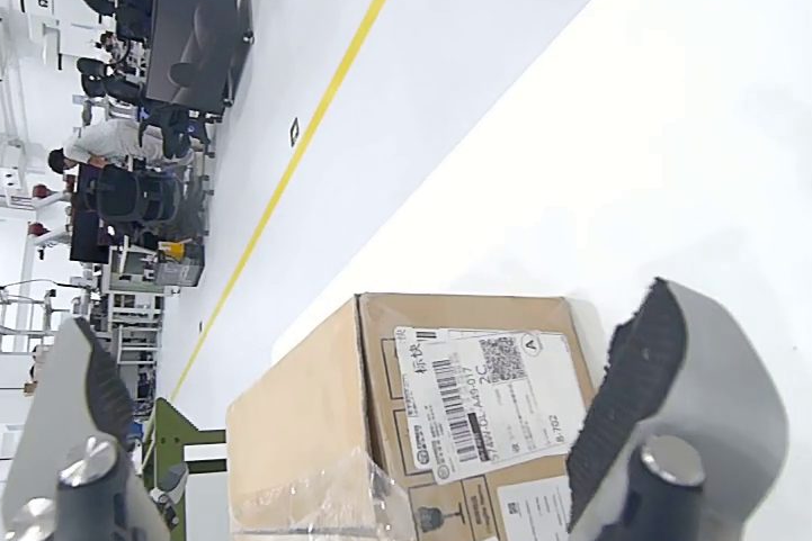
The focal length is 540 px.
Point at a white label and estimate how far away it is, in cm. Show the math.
Location: (489, 400)
Edges: (483, 330), (502, 466)
Apparent size = sqrt((502 - 483)**2 + (466 - 330)**2) = 137 px
Real size ~ 7.6 cm
Distance = focal length * real size / apparent size = 540 * 7.6 / 137 = 30.0 cm
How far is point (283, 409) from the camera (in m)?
0.387
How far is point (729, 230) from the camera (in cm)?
27.0
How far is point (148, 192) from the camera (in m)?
4.515
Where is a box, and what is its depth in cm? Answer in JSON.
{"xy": [399, 458], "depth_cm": 26.3}
